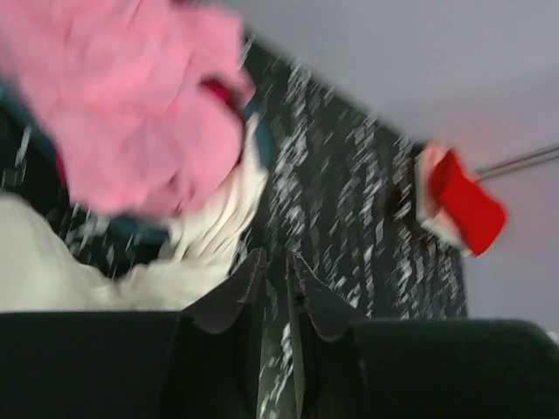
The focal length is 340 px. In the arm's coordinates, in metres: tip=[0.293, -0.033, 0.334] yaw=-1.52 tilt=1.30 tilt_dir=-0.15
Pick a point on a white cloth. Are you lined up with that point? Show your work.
White cloth: pixel (44, 278)
Where the gripper would land if it went straight down: (127, 304)
Offset right in the picture ~ -0.075 m
Offset up in the picture ~ 0.016 m
Picture right, in the arm's axes = (cos(yaw), sin(yaw)) = (cos(-1.52), sin(-1.52)) = (0.051, -0.999)
Picture up, in the arm's axes = (-sin(yaw), cos(yaw)) = (0.999, 0.051)
Move = offset right * picture right + offset up * picture up = -0.075 * (0.051, -0.999) + 0.016 * (0.999, 0.051) = (0.012, 0.076) m
Goal = tip + move = (0.293, -0.033) + (0.012, 0.076) = (0.305, 0.043) m
Distance to move = sqrt(0.012**2 + 0.076**2) = 0.077 m
Lined up (within 0.02 m)? 0.077 >= 0.02, so no
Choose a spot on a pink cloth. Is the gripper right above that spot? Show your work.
Pink cloth: pixel (107, 73)
Where the gripper would land if it went straight down: (127, 304)
Offset right in the picture ~ -0.067 m
Offset up in the picture ~ 0.233 m
Picture right, in the arm's axes = (cos(yaw), sin(yaw)) = (cos(-1.52), sin(-1.52)) = (0.051, -0.999)
Picture up, in the arm's axes = (-sin(yaw), cos(yaw)) = (0.999, 0.051)
Move = offset right * picture right + offset up * picture up = -0.067 * (0.051, -0.999) + 0.233 * (0.999, 0.051) = (0.229, 0.079) m
Goal = tip + move = (0.293, -0.033) + (0.229, 0.079) = (0.522, 0.046) m
Distance to move = sqrt(0.229**2 + 0.079**2) = 0.242 m
Lined up (within 0.02 m)? 0.242 >= 0.02, so no
